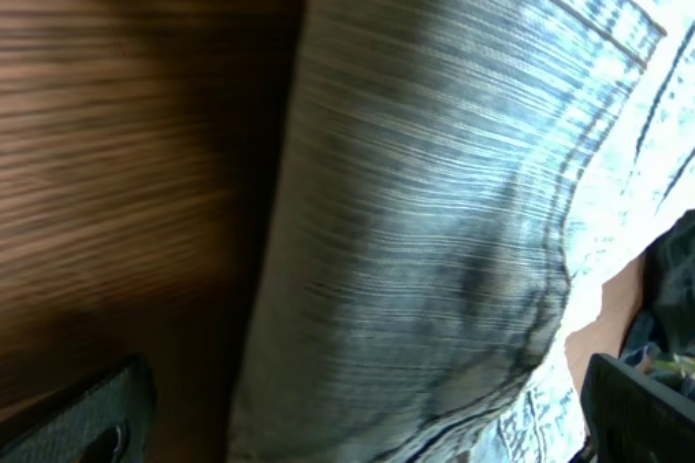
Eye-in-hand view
(1) In the hand cam, gripper up or down to aim squarely at the denim garment located at 512,95?
Solution: The gripper should go up.
(2) How far should the hand move laterally to line up with the denim garment located at 512,95?
Solution: 25 millimeters to the right or so.
(3) What forward distance along the gripper's pointing direction separates the fingertips from the denim garment located at 512,95?
Solution: 7 millimeters forward.
